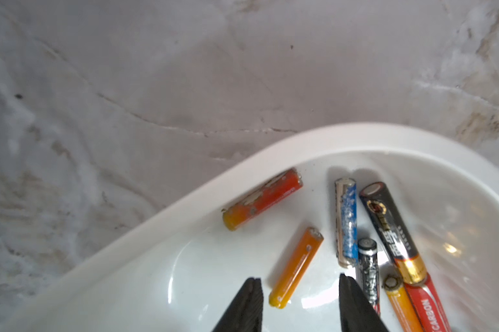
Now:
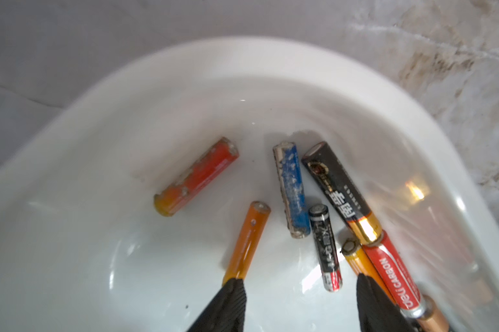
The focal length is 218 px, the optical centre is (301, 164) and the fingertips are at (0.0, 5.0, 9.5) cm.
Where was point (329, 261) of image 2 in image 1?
[371, 294]
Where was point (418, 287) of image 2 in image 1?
out of view
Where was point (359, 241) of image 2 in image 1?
[402, 279]
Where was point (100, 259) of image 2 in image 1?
[164, 260]
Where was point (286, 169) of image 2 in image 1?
[345, 203]
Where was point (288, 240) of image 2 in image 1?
[334, 267]
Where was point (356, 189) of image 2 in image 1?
[407, 230]
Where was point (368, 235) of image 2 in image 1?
[413, 275]
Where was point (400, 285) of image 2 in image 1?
[438, 328]
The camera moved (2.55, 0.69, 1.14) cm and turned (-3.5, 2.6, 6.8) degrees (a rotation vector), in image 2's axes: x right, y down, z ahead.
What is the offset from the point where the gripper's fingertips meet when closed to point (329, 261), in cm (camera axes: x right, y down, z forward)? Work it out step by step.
Same point in image 1: (371, 294)
Lens distortion: small
With the camera's turn undone = (371, 294) rotated by (3.5, -2.6, -6.8) degrees = (372, 267)
Shift in x = 372 - 329 = 43 px
Pixels from centre = 372 - 301 = 71 px
Depth = (focal length * move right - pixels from centre * move ahead) / shift = (218 * 2.55 - 71 * 1.14) / 43 = (555.9 - 80.94) / 43 = 474.96 / 43 = 11.0 cm
Right of the camera ~ 1.4 cm
Down from the camera ~ 4.6 cm
Offset = (right, down, depth) - fingertips = (1.4, 4.6, 11.0) - (0.0, 5.0, 9.5) = (1.4, -0.4, 1.5) cm
Would closing now pinch that exact spot? no
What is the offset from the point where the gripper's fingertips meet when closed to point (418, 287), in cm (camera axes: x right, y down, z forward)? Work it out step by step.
Same point in image 1: out of view, so can't triangulate
Depth ~ 12.9 cm
Right of the camera ~ 6.9 cm
Down from the camera ~ 6.8 cm
Offset = (right, down, depth) - fingertips = (6.9, 6.8, 12.9) - (0.0, 5.0, 9.5) = (6.9, 1.8, 3.4) cm
Would closing now pinch that exact spot? no
